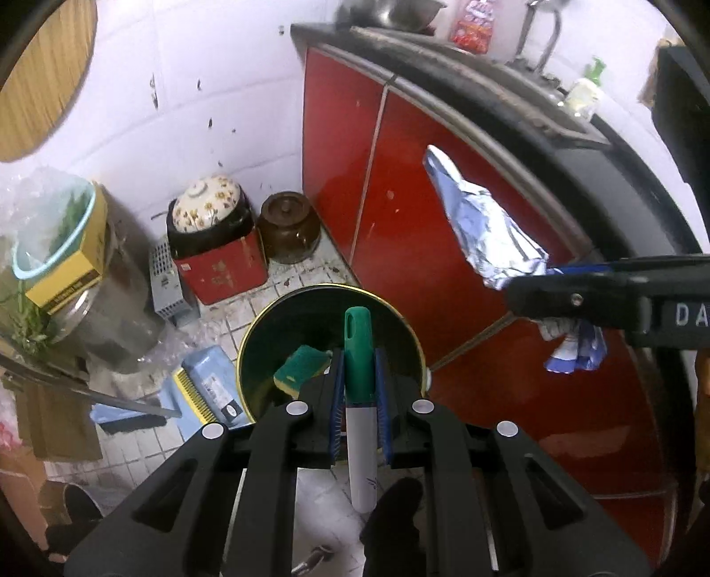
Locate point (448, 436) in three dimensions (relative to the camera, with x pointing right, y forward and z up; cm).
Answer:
(2.5, 6.2, -4.0)

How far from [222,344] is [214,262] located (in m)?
0.272

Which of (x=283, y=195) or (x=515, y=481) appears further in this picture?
(x=283, y=195)

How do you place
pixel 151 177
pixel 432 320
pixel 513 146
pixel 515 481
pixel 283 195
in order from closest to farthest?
pixel 515 481 → pixel 513 146 → pixel 432 320 → pixel 151 177 → pixel 283 195

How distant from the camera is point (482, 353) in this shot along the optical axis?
435 millimetres

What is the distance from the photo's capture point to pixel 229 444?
0.203 feet

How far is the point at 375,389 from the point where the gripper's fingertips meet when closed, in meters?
0.025

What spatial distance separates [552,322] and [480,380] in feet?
1.442

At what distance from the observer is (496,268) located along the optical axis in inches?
4.30

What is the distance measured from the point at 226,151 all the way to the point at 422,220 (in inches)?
25.27

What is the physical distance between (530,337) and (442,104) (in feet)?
1.105

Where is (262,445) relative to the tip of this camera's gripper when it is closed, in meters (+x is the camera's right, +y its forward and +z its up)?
(-0.024, -0.071, -0.006)

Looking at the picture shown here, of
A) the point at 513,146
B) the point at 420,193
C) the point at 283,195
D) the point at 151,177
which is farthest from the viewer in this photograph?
the point at 283,195

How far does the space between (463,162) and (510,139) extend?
0.374ft

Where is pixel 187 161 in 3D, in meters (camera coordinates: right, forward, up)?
(-0.505, 0.641, 0.378)

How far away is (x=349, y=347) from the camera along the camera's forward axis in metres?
0.116

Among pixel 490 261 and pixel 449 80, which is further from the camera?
pixel 449 80

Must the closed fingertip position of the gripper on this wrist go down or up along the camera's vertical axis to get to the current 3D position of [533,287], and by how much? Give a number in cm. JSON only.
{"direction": "up", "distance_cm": 3.5}

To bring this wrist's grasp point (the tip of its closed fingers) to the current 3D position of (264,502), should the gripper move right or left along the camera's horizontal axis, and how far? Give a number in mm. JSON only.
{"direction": "left", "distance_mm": 19}

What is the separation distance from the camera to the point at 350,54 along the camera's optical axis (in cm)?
38.1

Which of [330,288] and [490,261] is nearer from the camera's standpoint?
[490,261]

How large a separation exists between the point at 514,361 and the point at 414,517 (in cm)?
61.6

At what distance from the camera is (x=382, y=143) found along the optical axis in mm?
451

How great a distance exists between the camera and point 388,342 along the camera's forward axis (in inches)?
16.87

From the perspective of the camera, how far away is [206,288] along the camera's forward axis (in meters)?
0.772

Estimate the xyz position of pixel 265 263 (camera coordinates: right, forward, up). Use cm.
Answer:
(-30.2, 87.8, 8.0)

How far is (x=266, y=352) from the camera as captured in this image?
40.4cm
